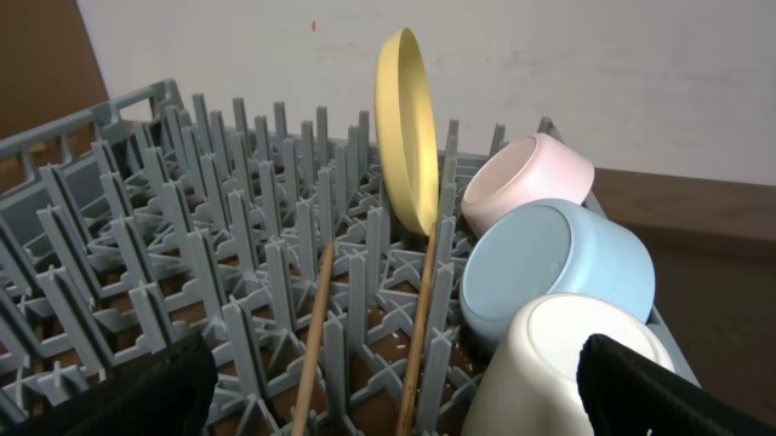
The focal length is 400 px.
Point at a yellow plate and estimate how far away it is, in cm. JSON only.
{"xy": [414, 108], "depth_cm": 40.1}
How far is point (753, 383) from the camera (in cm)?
28.3
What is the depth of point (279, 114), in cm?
47.9
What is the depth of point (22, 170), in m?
0.344
